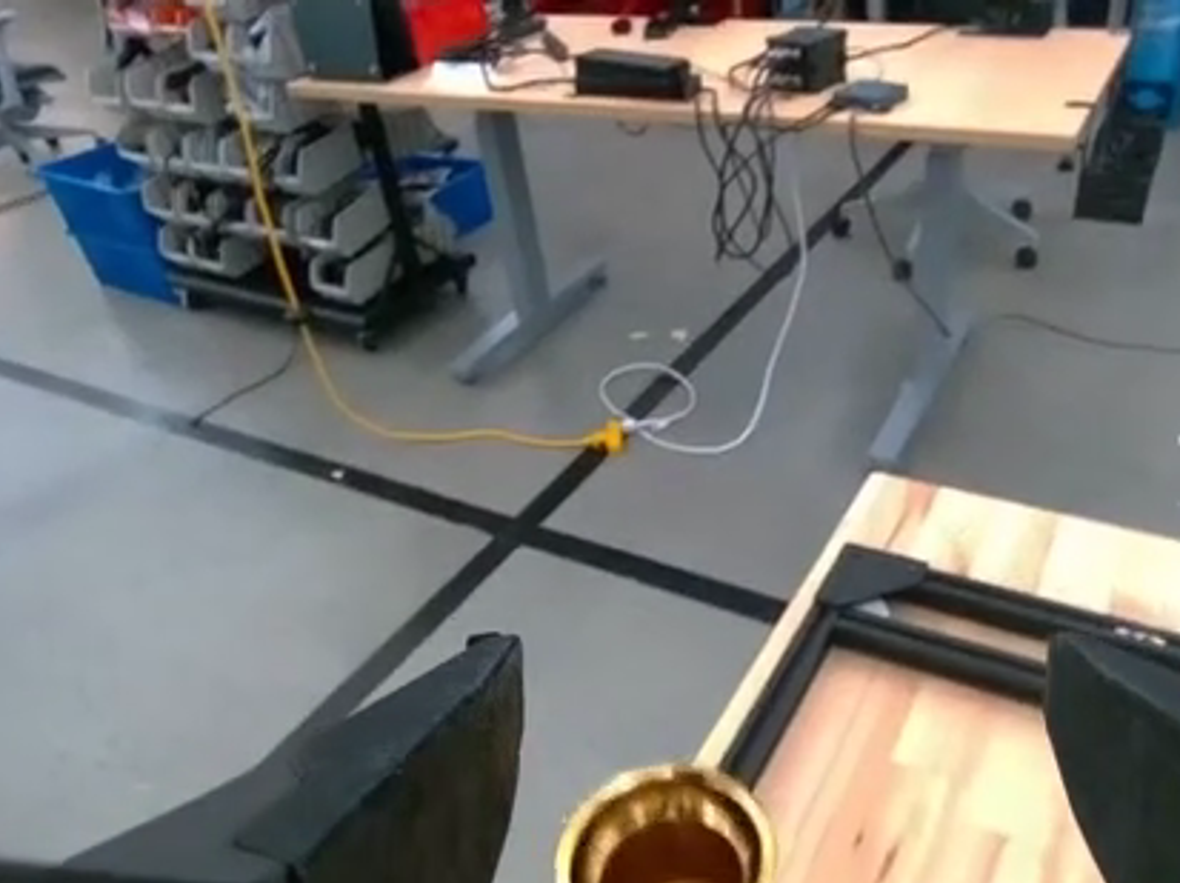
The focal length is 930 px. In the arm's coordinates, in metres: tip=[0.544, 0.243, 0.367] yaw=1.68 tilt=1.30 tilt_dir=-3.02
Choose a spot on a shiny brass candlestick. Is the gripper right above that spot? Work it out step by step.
Shiny brass candlestick: at (667, 864)
Where the gripper would land: below the image
Gap right in the image ~ -0.021 m
Gap up in the image ~ 0.008 m
Image right, in the arm's axes = (cos(yaw), sin(yaw)) = (cos(1.68), sin(1.68)) = (-0.109, 0.994)
Image up, in the arm's axes = (-sin(yaw), cos(yaw)) = (-0.994, -0.109)
Move = gap right * image right + gap up * image up = -0.021 * (-0.109, 0.994) + 0.008 * (-0.994, -0.109) = (-0.006, -0.022) m
Goal = tip + move = (0.544, 0.243) + (-0.006, -0.022) = (0.538, 0.221) m
Length of the move = sqrt((-0.006)**2 + (-0.022)**2) = 0.023 m
Lined up (within 0.02 m)? 0.023 >= 0.02, so no
